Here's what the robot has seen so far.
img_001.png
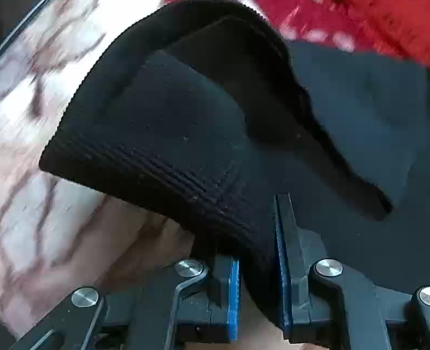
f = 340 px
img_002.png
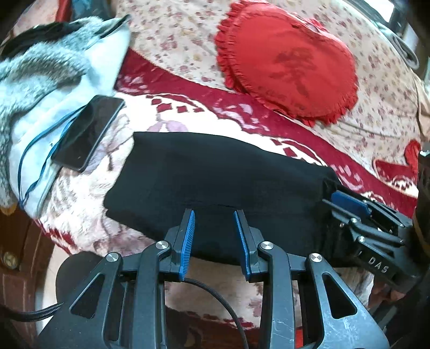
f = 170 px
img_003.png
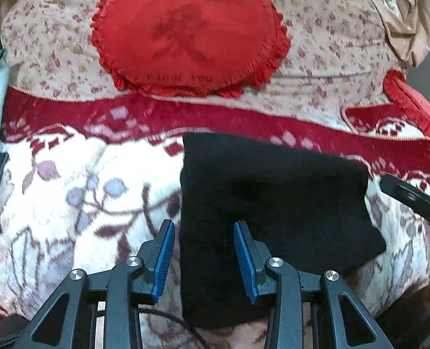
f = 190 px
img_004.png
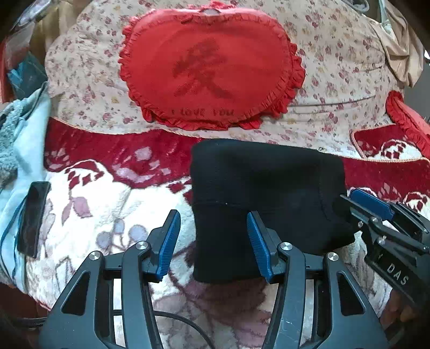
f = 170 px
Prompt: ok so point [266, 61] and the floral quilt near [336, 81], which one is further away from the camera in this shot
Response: the floral quilt near [336, 81]

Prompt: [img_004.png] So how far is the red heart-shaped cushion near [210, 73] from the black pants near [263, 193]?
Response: 25.2 cm

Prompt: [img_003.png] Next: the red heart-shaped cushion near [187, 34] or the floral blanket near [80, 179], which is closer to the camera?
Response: the floral blanket

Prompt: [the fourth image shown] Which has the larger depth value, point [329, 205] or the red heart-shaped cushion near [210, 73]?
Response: the red heart-shaped cushion near [210, 73]

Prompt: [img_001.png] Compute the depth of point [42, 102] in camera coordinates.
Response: 16.4 cm

